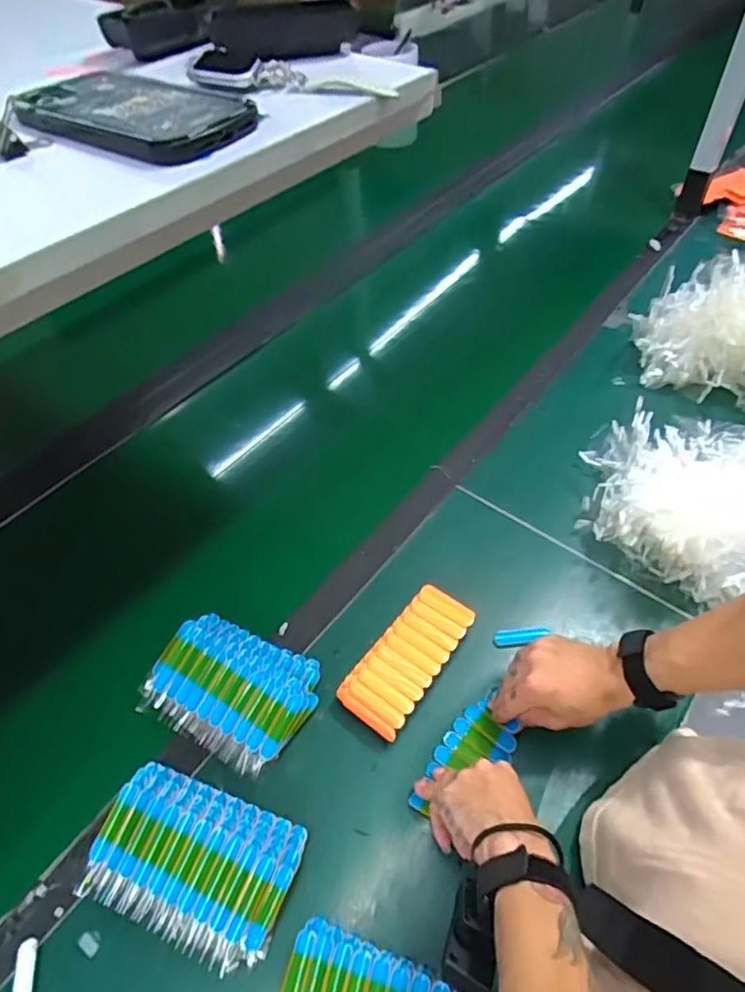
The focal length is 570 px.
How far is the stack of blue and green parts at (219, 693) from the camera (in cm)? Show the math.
Edges: (168, 643), (299, 730)
Real size ≈ 16.0 cm
Apparent size = √((299 − 168)² + (730 − 643)²) = 157 px
Distance = focal length × real size / apparent size = 570 × 16.0 / 157 = 58.1 cm
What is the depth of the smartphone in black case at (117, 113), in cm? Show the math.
Edges: (14, 95), (242, 138)
Real size ≈ 14.1 cm
Apparent size = √((242 − 14)² + (138 − 95)²) = 232 px
Distance = focal length × real size / apparent size = 570 × 14.1 / 232 = 34.6 cm
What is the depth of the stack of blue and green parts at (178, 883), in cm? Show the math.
Edges: (101, 827), (281, 908)
Real size ≈ 17.0 cm
Apparent size = √((281 − 101)² + (908 − 827)²) = 197 px
Distance = focal length × real size / apparent size = 570 × 17.0 / 197 = 49.2 cm
